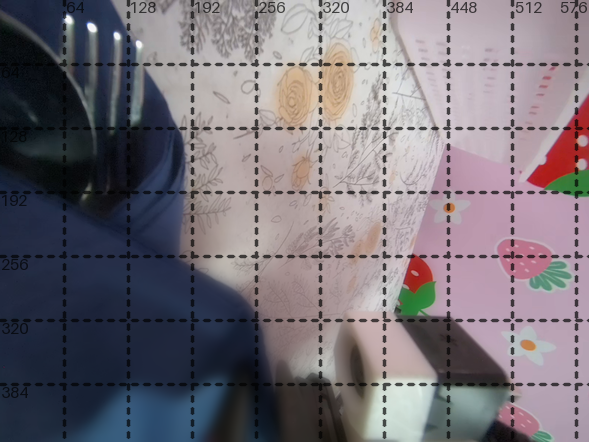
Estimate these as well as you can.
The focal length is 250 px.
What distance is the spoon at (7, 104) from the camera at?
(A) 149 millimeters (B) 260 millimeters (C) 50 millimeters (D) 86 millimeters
(C)
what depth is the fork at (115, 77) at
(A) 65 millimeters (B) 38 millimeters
(A)
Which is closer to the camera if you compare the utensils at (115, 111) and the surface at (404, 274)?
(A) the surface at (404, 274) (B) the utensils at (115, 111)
(B)
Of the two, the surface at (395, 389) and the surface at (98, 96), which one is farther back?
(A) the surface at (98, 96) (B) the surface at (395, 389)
(B)
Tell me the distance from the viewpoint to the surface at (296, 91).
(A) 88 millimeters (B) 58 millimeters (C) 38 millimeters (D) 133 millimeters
(D)
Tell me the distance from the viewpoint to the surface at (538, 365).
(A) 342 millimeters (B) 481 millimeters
(B)
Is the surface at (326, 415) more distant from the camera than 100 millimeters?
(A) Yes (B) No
(A)
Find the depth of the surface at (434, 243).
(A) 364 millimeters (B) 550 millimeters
(B)
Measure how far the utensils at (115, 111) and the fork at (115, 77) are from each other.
8 millimeters
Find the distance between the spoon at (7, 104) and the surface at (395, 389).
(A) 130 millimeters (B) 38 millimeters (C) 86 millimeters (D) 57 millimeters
(A)
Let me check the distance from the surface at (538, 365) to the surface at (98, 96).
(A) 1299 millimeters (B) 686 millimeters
(B)
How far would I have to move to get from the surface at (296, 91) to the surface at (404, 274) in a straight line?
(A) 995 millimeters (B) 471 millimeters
(B)
